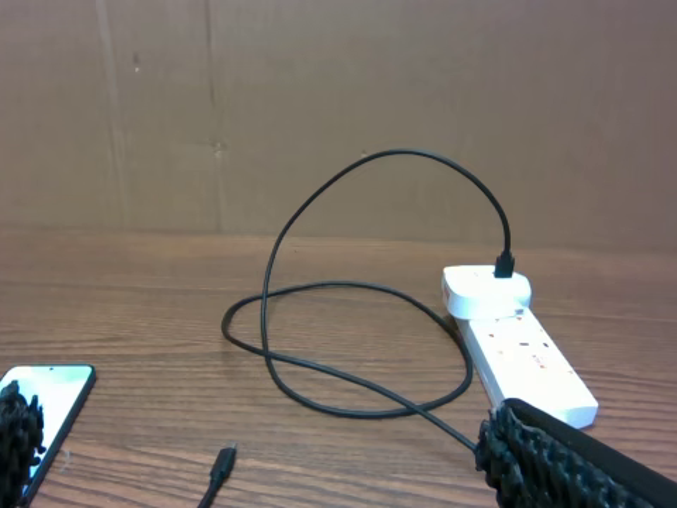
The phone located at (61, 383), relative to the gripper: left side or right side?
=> Left, judging by the image.
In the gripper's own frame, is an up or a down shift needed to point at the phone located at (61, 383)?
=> Move the gripper down.
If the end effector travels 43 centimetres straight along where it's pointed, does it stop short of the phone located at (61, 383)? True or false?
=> False
